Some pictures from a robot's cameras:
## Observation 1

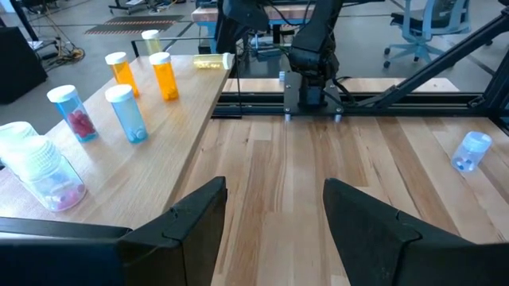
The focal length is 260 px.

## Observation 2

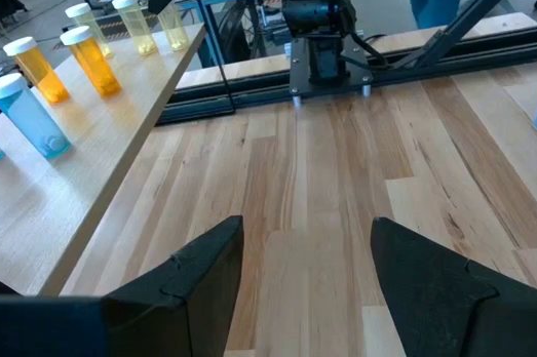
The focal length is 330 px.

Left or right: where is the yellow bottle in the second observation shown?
left

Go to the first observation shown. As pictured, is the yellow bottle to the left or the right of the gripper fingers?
left

